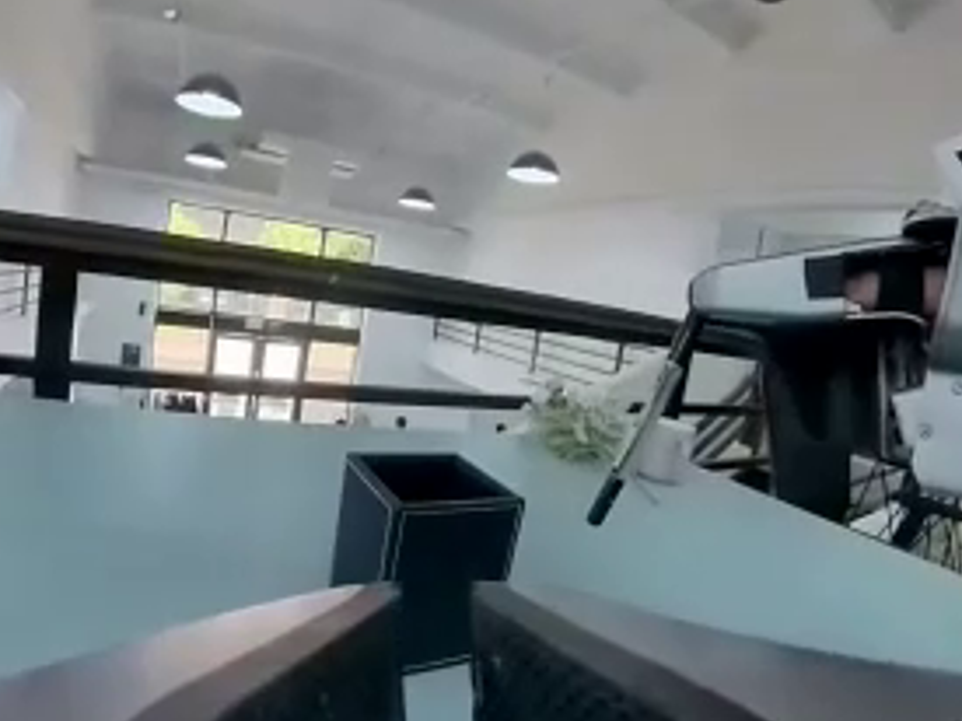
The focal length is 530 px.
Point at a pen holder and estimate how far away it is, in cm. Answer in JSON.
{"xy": [428, 526], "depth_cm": 28.7}
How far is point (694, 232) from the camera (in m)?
5.643
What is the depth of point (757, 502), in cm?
77.2
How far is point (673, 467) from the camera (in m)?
0.823
